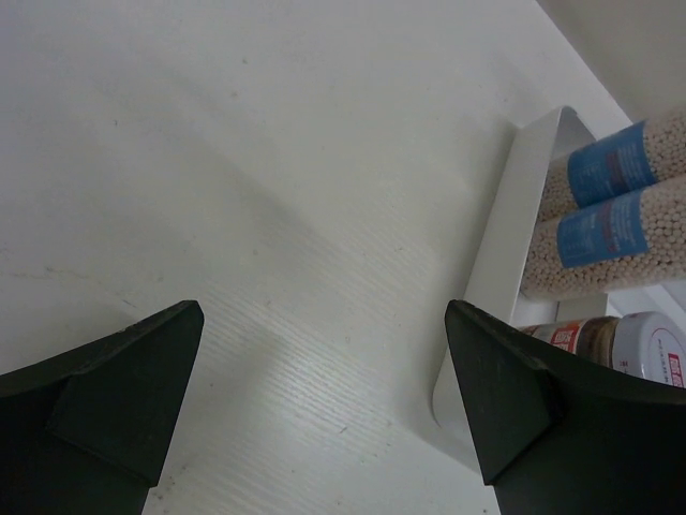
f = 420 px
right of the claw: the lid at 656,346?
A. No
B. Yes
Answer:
B
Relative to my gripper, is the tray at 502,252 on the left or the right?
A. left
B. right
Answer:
B
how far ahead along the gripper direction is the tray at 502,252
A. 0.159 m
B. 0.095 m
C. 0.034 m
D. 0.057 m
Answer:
B
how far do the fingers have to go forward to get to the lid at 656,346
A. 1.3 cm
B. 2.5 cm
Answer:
A
